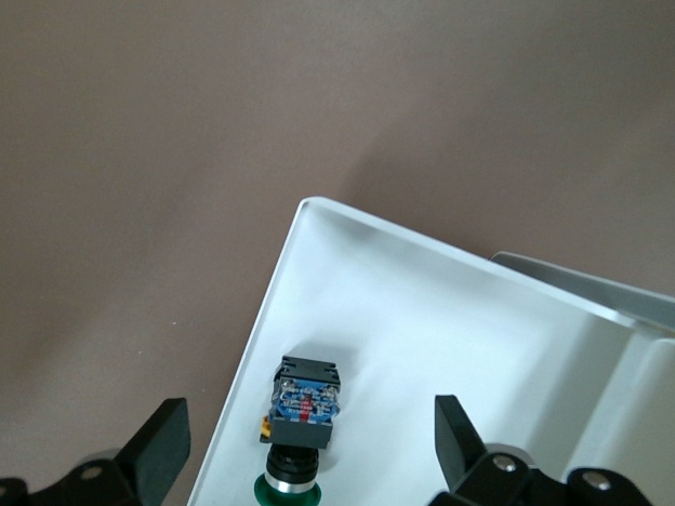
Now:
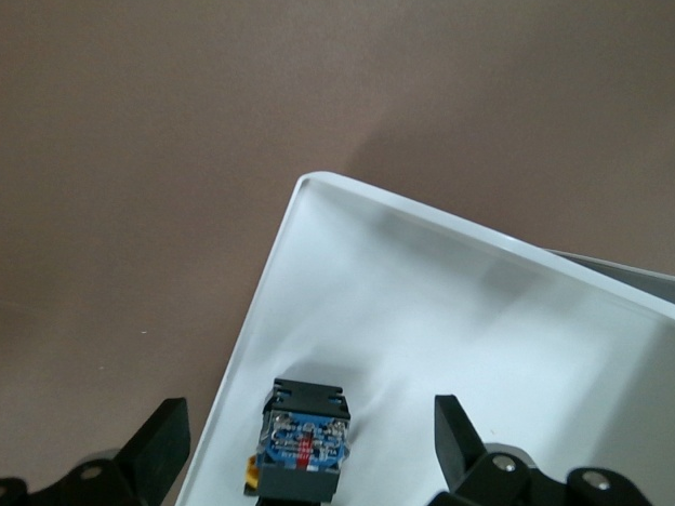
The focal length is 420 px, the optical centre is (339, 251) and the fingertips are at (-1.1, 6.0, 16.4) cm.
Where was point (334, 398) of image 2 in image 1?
[329, 370]
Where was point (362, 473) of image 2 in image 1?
[351, 425]
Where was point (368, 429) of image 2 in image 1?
[355, 393]
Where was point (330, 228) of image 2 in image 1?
[328, 240]
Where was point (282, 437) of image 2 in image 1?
[289, 397]
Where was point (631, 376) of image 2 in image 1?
[565, 353]
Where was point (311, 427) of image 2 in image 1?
[310, 390]
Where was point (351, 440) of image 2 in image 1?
[342, 401]
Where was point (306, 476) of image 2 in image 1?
[307, 427]
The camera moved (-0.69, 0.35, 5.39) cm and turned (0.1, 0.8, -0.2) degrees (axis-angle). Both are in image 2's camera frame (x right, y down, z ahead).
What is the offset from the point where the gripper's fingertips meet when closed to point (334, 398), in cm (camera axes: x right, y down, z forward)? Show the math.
Same point in image 1: (329, 370)
Lens distortion: small
Corrected for the turn = (329, 370) rotated by (-0.1, -0.8, 0.2) degrees = (323, 371)
Parallax in y = 371 − 398 = -27 px
Pixels from centre = 371 − 251 = 120 px
Depth = (focal length × move down − pixels from centre × move ahead) / parallax = (420 × 0.35 − 120 × 5.39) / (-27) = (147 − 646.8) / (-27) = -499.8 / (-27) = 18.5 cm
Right of the camera = (x − centre x) × depth / focal length = (334 − 339) × 18.5 / 420 = -0.2 cm
Down from the camera = (y − centre y) × depth / focal length = (398 − 251) × 18.5 / 420 = 6.5 cm
Offset = (right, down, depth) − fingertips = (-0.2, 6.5, 18.5) − (-1.1, 6.0, 16.4) = (0.9, 0.5, 2.1) cm
If I closed now, would that point be between the fingertips? no
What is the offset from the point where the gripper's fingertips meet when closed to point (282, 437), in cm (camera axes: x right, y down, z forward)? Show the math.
Same point in image 1: (289, 397)
Lens distortion: small
Corrected for the turn = (289, 397) rotated by (-0.1, -0.8, 0.2) degrees = (282, 398)
Parallax in y = 398 − 437 = -39 px
Pixels from centre = 398 − 251 = 147 px
Depth = (focal length × move down − pixels from centre × move ahead) / parallax = (420 × 0.35 − 147 × 5.39) / (-39) = (147 − 792.33) / (-39) = -645.33 / (-39) = 16.5 cm
Right of the camera = (x − centre x) × depth / focal length = (282 − 339) × 16.5 / 420 = -2.2 cm
Down from the camera = (y − centre y) × depth / focal length = (437 − 251) × 16.5 / 420 = 7.3 cm
Offset = (right, down, depth) − fingertips = (-2.2, 7.3, 16.5) − (-1.1, 6.0, 16.4) = (-1.1, 1.3, 0.1) cm
If I closed now, would that point be between the fingertips? maybe
